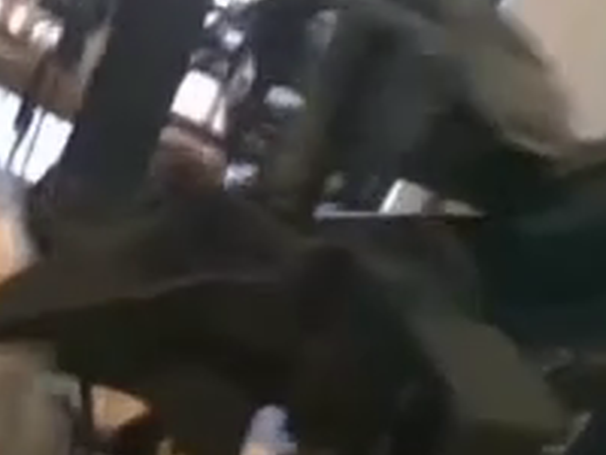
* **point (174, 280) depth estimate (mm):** 250
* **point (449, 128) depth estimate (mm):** 317
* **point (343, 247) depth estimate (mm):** 256
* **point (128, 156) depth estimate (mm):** 540
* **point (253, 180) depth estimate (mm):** 277
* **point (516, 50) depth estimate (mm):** 381
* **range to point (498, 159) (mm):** 322
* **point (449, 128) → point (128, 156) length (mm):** 263
